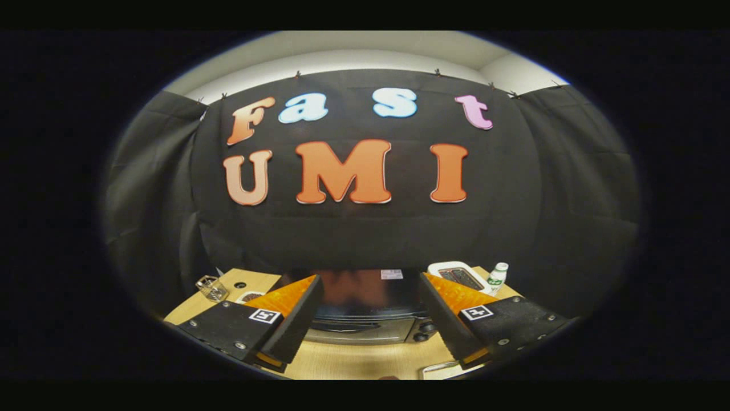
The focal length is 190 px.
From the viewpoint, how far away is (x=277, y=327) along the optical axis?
0.068 m

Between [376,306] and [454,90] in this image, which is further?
[454,90]

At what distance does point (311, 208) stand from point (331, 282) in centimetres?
38.6

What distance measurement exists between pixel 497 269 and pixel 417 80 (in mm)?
866

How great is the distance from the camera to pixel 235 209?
0.690 m

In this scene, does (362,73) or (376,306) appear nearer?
(376,306)

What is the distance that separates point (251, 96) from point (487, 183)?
3.858 feet

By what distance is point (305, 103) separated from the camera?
0.599 m

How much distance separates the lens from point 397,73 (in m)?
0.580

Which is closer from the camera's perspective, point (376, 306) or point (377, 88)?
point (376, 306)

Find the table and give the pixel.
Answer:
(353,359)

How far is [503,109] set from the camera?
1.987ft

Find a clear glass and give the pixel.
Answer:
(211, 287)

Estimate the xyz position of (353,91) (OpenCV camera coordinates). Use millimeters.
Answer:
(-65, -561, 594)

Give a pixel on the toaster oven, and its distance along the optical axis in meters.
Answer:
[365, 302], 0.302 meters

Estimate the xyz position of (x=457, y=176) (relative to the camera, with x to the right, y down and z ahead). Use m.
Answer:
(0.340, -0.165, 0.657)

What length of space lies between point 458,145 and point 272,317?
78.3cm

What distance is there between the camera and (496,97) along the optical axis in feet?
1.959

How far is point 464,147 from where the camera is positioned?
25.12 inches

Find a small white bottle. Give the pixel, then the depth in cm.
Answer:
(497,278), 38.4 cm

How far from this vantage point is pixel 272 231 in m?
0.697
